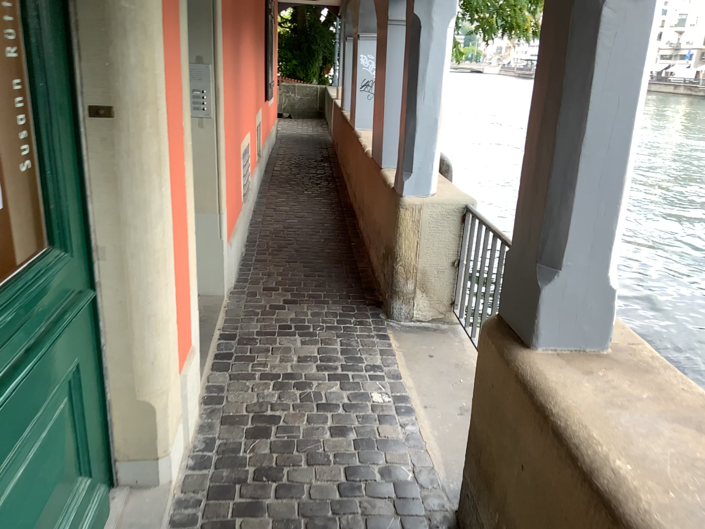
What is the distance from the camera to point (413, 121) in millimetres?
3232

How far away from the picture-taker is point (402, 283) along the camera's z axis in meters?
3.49

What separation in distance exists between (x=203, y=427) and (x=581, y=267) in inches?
63.6

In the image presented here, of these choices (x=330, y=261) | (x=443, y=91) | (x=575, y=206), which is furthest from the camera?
(x=330, y=261)

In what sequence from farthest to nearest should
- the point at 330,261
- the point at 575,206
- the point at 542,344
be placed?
the point at 330,261 → the point at 542,344 → the point at 575,206

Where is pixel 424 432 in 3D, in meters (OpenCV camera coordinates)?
(0.33, 0.70, 2.46)

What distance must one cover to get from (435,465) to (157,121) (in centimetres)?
159

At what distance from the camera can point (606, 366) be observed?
1.49m

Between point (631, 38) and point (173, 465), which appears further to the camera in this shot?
point (173, 465)

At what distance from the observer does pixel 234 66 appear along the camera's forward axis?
371 cm

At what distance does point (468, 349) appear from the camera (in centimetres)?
324

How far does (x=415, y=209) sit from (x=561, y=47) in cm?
194

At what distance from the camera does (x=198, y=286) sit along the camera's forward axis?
2846 millimetres

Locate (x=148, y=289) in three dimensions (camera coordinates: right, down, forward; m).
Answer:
(-0.61, 0.08, 1.81)

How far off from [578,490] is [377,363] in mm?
1866

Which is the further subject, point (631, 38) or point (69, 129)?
point (69, 129)

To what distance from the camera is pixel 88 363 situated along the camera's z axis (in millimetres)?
1660

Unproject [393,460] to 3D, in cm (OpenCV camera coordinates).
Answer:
(18, 75, 226)

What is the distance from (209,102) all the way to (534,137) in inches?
75.2

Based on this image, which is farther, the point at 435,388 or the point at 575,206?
the point at 435,388

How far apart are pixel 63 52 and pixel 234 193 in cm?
245

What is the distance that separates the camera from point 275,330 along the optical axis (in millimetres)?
3275

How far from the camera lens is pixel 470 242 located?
329 cm
